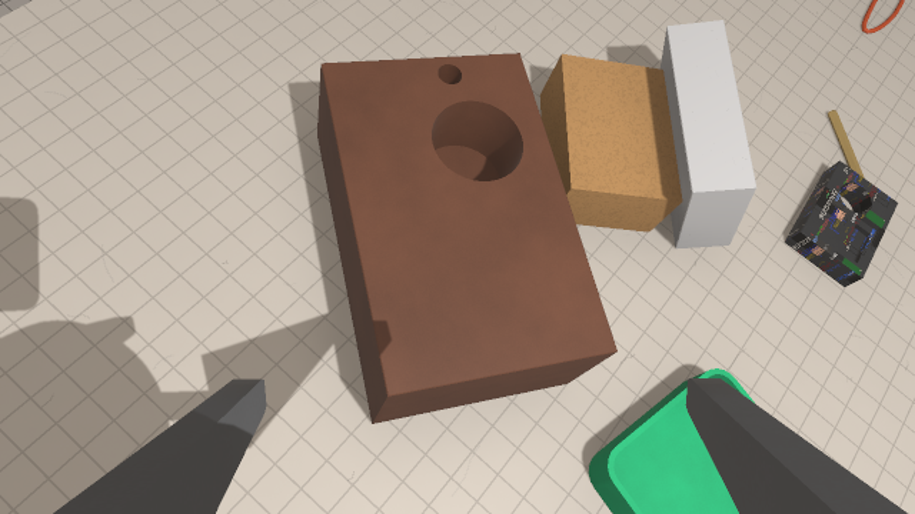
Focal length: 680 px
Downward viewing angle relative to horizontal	63°
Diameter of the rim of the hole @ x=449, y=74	0.014 meters
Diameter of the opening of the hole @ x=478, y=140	0.053 meters
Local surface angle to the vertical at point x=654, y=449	90°
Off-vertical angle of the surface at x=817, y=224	90°
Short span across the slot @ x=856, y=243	0.013 meters
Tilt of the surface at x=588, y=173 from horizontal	0°
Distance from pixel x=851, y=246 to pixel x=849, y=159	0.088 meters
